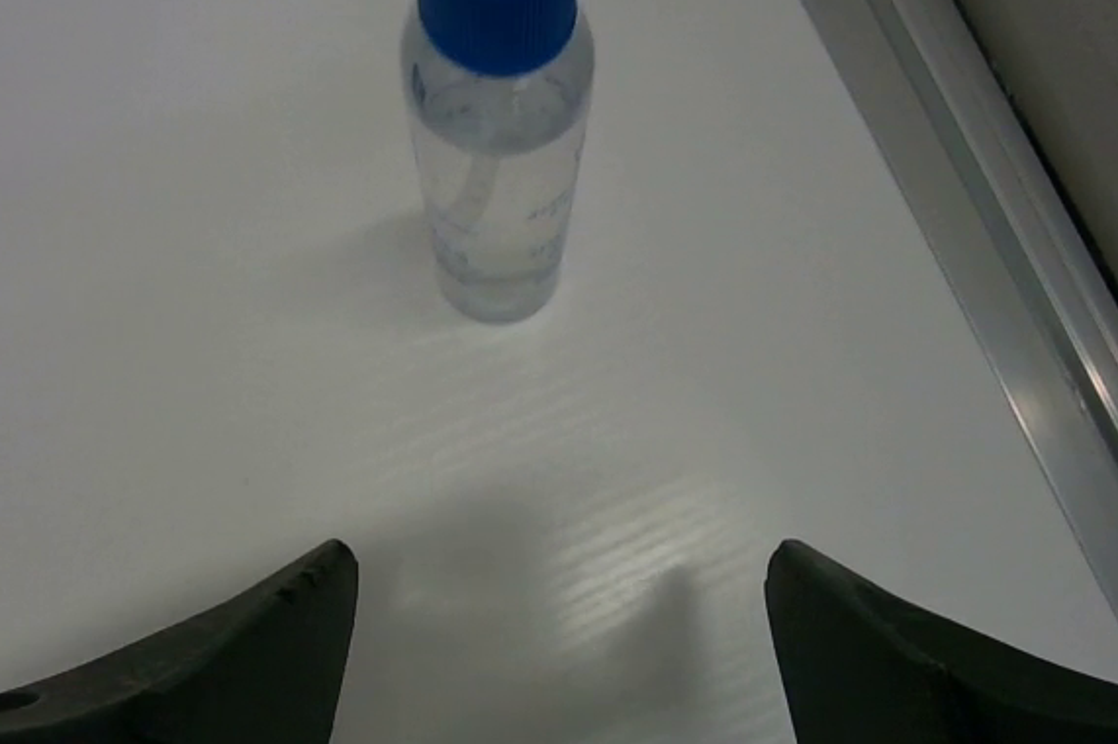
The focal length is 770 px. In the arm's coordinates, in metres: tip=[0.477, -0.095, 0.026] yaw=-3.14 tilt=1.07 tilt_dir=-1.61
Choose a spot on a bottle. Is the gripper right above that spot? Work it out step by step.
Bottle: at (498, 165)
Going straight down, the gripper lands at: (551, 575)
Gap right in the picture: about -0.013 m
Gap up in the picture: about 0.066 m
Picture right, in the arm's axes = (cos(yaw), sin(yaw)) = (cos(-3.14), sin(-3.14)) = (-1.000, -0.002)
Picture up, in the arm's axes = (-sin(yaw), cos(yaw)) = (0.002, -1.000)
Move = gap right * picture right + gap up * picture up = -0.013 * (-1.000, -0.002) + 0.066 * (0.002, -1.000) = (0.013, -0.066) m
New position = tip + move = (0.477, -0.095) + (0.013, -0.066) = (0.490, -0.161) m
Distance to move = sqrt(0.013^2 + (-0.066)^2) = 0.067 m
Lined up (within 0.02 m)? 0.067 >= 0.02, so no
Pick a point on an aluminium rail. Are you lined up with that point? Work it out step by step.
Aluminium rail: at (993, 224)
Going straight down, the gripper lands at: (551, 575)
Gap right in the picture: about 0.127 m
Gap up in the picture: about 0.099 m
Picture right, in the arm's axes = (cos(yaw), sin(yaw)) = (cos(-3.14), sin(-3.14)) = (-1.000, -0.002)
Picture up, in the arm's axes = (-sin(yaw), cos(yaw)) = (0.002, -1.000)
Move = gap right * picture right + gap up * picture up = 0.127 * (-1.000, -0.002) + 0.099 * (0.002, -1.000) = (-0.127, -0.099) m
New position = tip + move = (0.477, -0.095) + (-0.127, -0.099) = (0.350, -0.194) m
Distance to move = sqrt((-0.127)^2 + (-0.099)^2) = 0.161 m
Lined up (within 0.02 m)? 0.161 >= 0.02, so no
